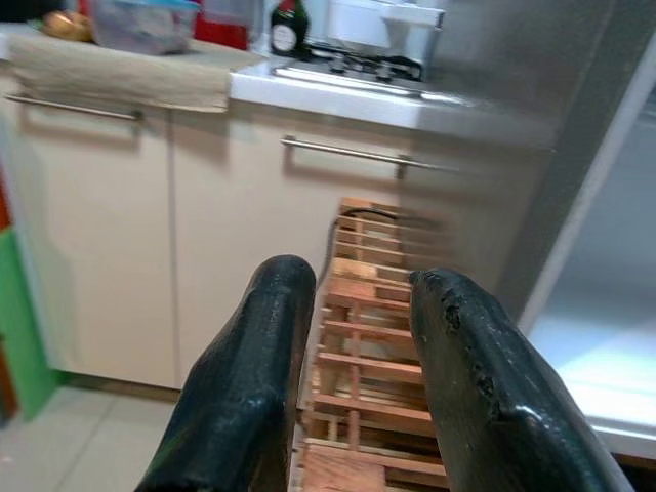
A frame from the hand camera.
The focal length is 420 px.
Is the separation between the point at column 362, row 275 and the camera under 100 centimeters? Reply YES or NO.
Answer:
YES.
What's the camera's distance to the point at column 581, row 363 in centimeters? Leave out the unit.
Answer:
33.9
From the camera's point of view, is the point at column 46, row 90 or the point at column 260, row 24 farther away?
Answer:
point at column 260, row 24
